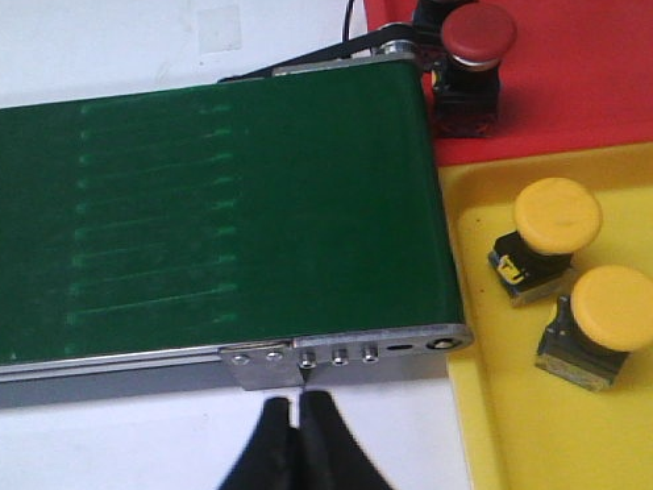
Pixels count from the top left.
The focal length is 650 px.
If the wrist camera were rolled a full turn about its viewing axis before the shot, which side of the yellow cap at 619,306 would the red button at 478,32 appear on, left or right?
Left.

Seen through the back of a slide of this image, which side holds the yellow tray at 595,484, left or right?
Left.

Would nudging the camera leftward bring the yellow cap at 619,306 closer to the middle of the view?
No.

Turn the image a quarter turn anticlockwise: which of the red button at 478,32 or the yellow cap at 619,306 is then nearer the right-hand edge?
The yellow cap.

